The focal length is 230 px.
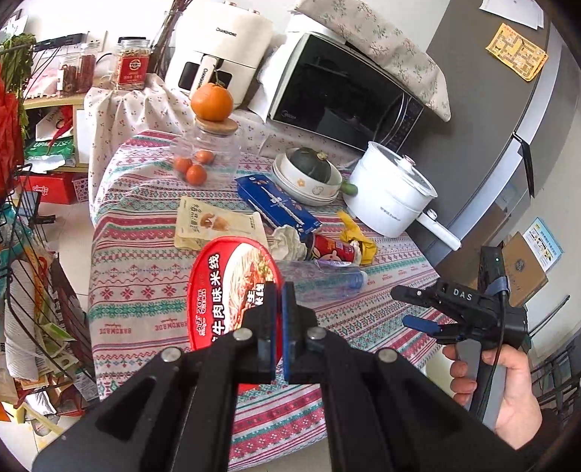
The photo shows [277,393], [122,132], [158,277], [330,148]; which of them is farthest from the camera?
[330,148]

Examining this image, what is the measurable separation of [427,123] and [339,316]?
2.733 ft

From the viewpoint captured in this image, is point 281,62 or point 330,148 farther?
point 330,148

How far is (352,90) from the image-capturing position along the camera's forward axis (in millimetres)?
493

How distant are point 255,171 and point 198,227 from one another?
272mm

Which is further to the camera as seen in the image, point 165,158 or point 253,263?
point 165,158

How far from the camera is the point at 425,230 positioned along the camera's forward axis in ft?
2.477

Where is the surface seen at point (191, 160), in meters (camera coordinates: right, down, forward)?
(-0.215, -0.167, 0.452)

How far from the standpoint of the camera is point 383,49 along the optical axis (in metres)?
0.390

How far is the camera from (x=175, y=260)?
11.41 inches

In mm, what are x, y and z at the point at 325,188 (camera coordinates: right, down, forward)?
(76, -102, 487)

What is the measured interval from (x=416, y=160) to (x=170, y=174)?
2.816 ft

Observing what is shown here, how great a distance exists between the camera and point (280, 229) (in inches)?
13.11

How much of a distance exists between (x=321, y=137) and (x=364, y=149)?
148 millimetres

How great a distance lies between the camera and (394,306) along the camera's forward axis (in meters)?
0.414

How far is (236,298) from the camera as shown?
13.2 cm

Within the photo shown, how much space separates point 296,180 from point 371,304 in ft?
0.960

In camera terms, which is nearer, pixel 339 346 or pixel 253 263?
pixel 339 346

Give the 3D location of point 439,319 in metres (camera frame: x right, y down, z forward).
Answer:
(0.363, 0.203, 0.443)

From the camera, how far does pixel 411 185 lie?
46.4 cm

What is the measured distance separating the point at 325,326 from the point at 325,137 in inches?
20.69

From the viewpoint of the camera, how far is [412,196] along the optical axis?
485mm

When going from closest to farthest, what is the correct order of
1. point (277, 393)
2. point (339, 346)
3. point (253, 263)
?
point (339, 346), point (253, 263), point (277, 393)
